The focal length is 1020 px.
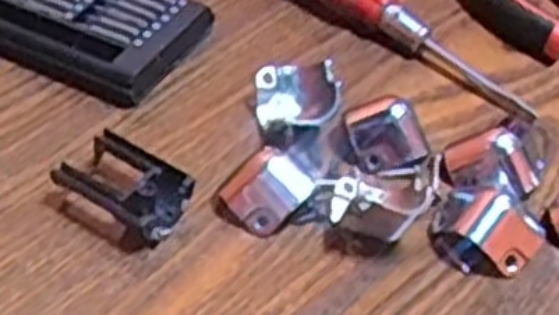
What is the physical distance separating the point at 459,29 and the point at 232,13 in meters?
0.105

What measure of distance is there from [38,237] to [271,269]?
8.3 cm

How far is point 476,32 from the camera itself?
470 millimetres

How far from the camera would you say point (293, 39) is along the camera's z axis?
45.4cm

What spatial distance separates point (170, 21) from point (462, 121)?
12.8 cm

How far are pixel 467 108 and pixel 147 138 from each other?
0.133 meters

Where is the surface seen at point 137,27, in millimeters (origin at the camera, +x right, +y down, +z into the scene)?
(-60, -55, 425)

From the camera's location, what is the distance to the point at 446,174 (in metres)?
0.392

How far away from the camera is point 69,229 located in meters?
0.361

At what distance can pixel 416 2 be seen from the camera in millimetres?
488

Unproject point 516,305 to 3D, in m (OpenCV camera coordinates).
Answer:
(0.081, 0.051, 0.353)

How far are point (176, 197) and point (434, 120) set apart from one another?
121 mm

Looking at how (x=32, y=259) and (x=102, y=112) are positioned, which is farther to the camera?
(x=102, y=112)

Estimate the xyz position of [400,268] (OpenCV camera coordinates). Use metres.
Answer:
(0.042, 0.039, 0.360)

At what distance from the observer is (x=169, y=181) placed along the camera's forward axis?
14.27 inches

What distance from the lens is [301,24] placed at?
46.3 cm

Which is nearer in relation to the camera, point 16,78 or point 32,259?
point 32,259

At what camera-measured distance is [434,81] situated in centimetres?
43.8

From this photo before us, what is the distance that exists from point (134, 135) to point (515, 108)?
0.156 meters

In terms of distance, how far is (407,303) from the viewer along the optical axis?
13.78 inches
